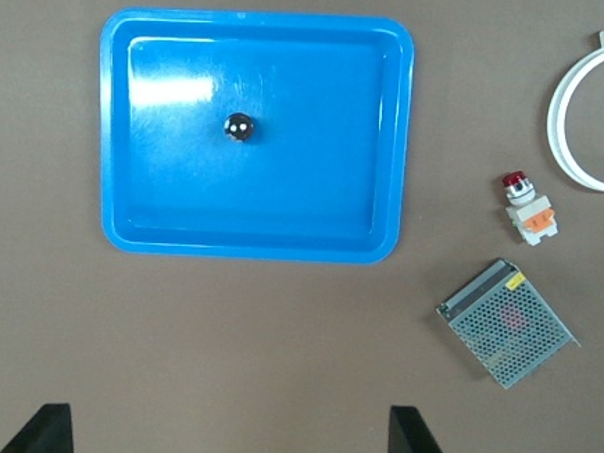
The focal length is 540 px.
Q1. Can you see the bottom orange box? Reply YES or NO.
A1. NO

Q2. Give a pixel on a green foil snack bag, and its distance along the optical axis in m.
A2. I can't see the green foil snack bag here.

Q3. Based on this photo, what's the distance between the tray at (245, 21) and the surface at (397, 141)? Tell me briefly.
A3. Estimated: 0.207 m.

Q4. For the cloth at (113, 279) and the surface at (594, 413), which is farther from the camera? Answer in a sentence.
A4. The camera can't see the cloth from here.

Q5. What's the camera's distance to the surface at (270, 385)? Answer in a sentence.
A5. Its depth is about 0.667 m.

